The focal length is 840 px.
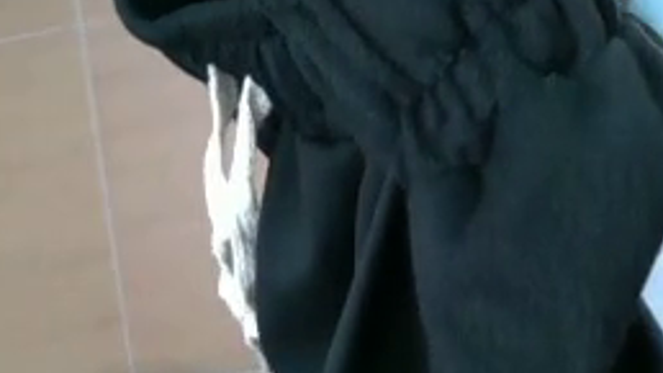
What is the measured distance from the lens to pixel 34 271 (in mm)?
1352

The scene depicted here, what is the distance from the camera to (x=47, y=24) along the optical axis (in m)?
1.682

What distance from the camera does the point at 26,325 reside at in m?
1.298

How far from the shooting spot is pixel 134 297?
132.1 cm

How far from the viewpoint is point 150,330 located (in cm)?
128.7

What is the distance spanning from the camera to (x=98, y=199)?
1.433 m

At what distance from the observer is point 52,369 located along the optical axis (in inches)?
49.39

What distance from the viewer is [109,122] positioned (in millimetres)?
1532

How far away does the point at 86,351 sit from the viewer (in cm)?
127.1
